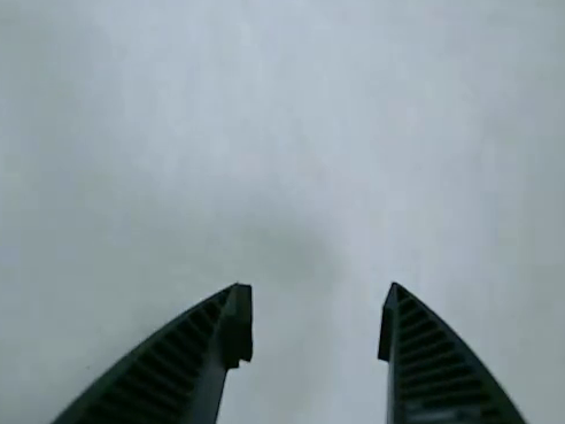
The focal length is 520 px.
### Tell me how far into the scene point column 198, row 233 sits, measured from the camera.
approximately 0.159 metres

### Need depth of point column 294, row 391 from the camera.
approximately 0.151 metres

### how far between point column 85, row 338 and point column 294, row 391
approximately 0.067 metres

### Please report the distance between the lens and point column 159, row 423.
approximately 0.088 metres

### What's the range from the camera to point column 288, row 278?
approximately 0.155 metres

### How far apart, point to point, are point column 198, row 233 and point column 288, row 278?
approximately 0.031 metres

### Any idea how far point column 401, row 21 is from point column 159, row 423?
approximately 0.130 metres

